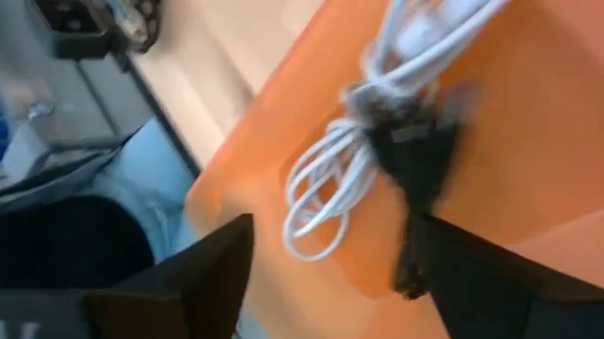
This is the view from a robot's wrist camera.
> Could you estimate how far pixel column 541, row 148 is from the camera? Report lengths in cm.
13.0 centimeters
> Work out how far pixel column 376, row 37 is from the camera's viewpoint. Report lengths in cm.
12.5 centimeters
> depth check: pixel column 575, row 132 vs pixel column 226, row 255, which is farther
pixel column 575, row 132
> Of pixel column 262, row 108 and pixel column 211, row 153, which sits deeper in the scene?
pixel column 211, row 153
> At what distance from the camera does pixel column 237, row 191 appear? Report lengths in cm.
18.9 centimeters
